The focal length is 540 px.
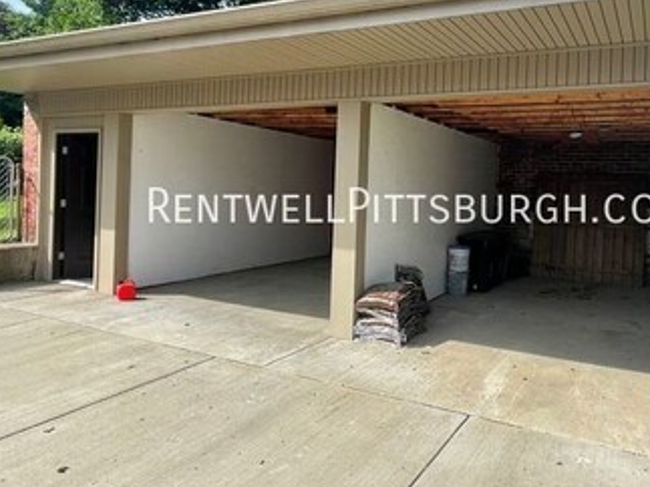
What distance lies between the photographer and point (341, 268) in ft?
18.6

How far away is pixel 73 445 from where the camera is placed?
352 cm

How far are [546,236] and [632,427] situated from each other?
6.10m

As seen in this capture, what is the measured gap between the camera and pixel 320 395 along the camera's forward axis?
4170 millimetres

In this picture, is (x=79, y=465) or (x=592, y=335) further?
(x=592, y=335)

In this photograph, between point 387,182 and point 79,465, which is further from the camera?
point 387,182

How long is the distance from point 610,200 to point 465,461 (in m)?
6.96

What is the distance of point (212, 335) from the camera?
5748 mm

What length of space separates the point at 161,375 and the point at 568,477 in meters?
3.11

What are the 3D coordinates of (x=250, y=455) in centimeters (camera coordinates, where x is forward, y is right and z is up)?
(333, -38, -120)

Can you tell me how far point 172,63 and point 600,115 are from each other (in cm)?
471

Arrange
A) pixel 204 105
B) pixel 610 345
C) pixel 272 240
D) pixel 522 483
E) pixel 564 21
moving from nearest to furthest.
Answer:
1. pixel 522 483
2. pixel 564 21
3. pixel 610 345
4. pixel 204 105
5. pixel 272 240

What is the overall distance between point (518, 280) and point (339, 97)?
16.3ft

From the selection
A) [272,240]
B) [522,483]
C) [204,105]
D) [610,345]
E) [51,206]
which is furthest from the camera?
[272,240]

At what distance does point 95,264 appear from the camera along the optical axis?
311 inches

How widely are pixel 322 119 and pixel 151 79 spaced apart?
7.50 ft

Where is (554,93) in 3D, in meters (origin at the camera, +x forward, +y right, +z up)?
(4.42, 2.02, 1.32)

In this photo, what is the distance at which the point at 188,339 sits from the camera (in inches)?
222

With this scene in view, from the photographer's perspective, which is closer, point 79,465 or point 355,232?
point 79,465

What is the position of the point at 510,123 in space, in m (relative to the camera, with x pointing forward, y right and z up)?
(6.87, 2.50, 1.61)

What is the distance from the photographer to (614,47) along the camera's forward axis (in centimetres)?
379

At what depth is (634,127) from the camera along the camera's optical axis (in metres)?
6.60

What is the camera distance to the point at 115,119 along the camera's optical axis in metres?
7.46
